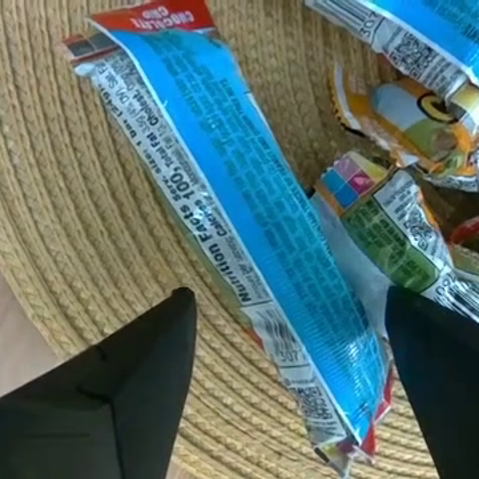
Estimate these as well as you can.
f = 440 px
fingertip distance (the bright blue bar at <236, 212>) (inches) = 1.3
